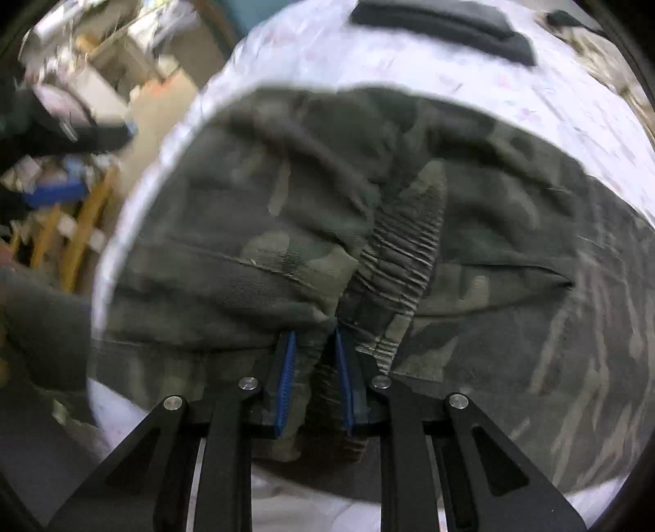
1. Tell me: the surface at x=204, y=237 or the surface at x=106, y=206, which is nearer the camera?
The surface at x=204, y=237.
2. What is the distance between the camera and the surface at x=301, y=450 (centimetres)?
11.7 cm.
3. Can you tell me which is farther away, the surface at x=440, y=210 or the surface at x=313, y=355?
The surface at x=440, y=210.
4. Compute the depth of the surface at x=437, y=364 in camera coordinates. (Unit: centimetres)
13.0 cm.
5. In this picture, how far from the camera is the surface at x=414, y=379 (centimetres)?
12.9 cm.
